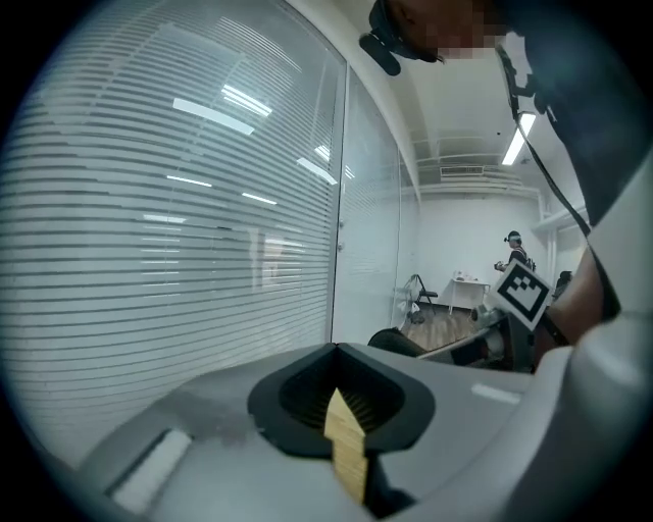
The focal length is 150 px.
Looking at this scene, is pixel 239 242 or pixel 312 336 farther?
pixel 312 336

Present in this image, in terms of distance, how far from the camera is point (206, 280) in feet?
0.972

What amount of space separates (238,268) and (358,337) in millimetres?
835

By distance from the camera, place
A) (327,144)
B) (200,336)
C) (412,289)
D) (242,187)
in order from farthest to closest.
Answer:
1. (412,289)
2. (327,144)
3. (242,187)
4. (200,336)

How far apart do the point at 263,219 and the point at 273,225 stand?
3.6 cm

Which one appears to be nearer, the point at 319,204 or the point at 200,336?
the point at 200,336

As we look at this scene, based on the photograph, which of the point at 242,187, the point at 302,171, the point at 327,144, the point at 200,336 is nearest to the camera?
the point at 200,336

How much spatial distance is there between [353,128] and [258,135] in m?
0.639

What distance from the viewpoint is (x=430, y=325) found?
218.5 centimetres

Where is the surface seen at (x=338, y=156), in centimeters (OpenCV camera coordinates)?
(4.4, -48.2, 62.4)

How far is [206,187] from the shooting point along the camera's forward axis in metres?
0.275

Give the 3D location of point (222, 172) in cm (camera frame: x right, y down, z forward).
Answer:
(-25.5, -21.5, 29.8)

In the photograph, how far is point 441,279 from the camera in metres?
3.082

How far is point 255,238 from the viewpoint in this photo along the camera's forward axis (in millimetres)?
389

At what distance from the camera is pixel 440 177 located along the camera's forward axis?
2710 millimetres

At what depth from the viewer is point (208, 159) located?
264mm

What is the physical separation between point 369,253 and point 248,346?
2.611 feet

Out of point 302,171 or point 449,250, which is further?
point 449,250

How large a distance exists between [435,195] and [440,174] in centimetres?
59.6

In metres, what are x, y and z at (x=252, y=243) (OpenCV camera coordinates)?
(-0.203, -0.049, 0.384)

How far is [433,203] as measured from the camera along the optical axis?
3.200 metres

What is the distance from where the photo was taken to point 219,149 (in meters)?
0.278

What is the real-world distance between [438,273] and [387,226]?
288.2 cm
